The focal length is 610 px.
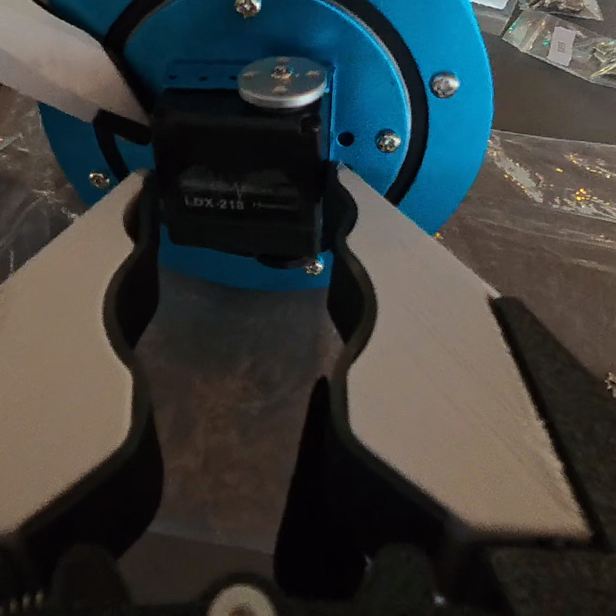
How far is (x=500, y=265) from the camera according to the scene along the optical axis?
0.229 metres

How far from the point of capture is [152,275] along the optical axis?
0.105 m

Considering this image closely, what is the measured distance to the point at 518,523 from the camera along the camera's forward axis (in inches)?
2.71

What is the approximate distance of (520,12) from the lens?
0.299 m

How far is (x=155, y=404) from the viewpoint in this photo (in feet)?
0.624

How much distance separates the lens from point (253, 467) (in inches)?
7.31

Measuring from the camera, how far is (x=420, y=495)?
7.0cm
